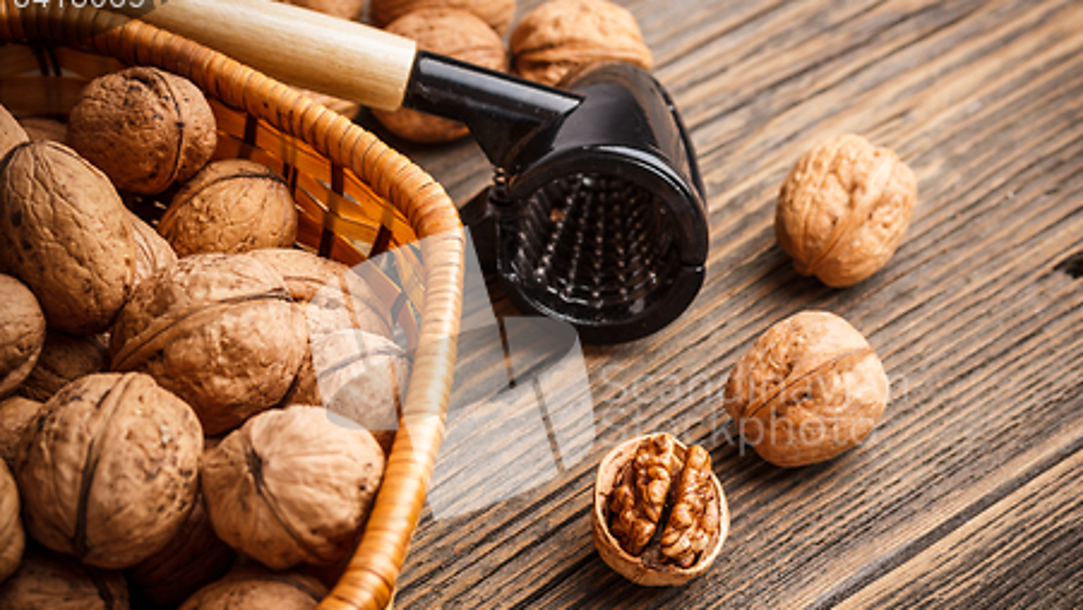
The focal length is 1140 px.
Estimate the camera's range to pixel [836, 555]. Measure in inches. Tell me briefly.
Approximately 11.1 inches.
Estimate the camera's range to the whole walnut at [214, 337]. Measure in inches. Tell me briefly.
Approximately 9.1 inches.
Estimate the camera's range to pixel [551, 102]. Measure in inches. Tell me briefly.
Approximately 11.1 inches.
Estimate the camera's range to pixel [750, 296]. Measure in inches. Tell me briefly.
Approximately 12.7 inches.
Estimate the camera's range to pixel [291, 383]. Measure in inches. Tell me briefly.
Approximately 9.6 inches.
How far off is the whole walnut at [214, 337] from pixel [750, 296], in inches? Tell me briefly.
roughly 6.0 inches
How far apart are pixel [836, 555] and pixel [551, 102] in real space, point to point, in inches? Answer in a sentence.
It's about 5.2 inches.
